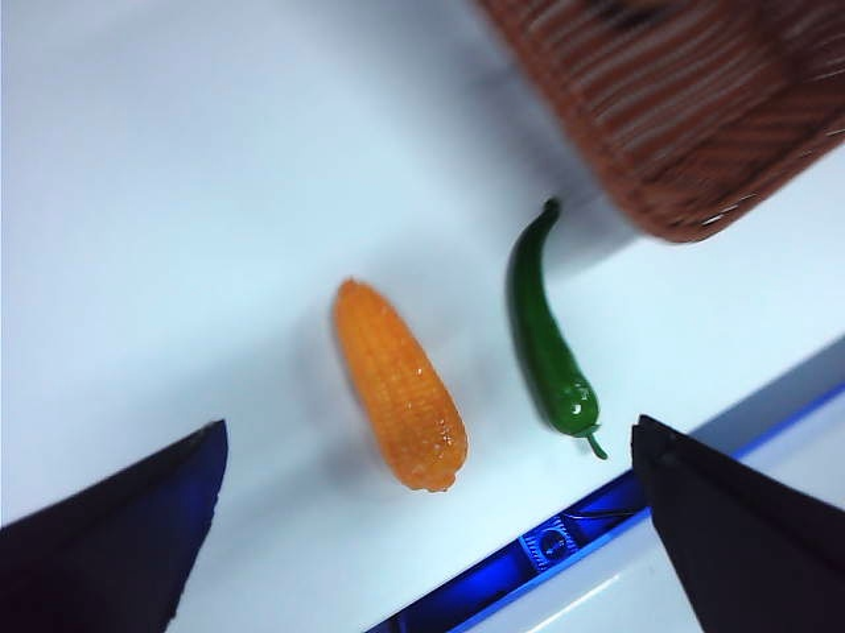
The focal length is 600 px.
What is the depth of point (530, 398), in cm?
37.9
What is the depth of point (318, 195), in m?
0.402
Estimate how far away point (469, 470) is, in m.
0.365
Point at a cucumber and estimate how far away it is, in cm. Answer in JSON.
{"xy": [548, 330], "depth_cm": 36.2}
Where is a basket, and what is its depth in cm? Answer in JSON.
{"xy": [688, 106], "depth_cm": 40.0}
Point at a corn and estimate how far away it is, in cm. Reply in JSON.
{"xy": [396, 384], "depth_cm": 32.3}
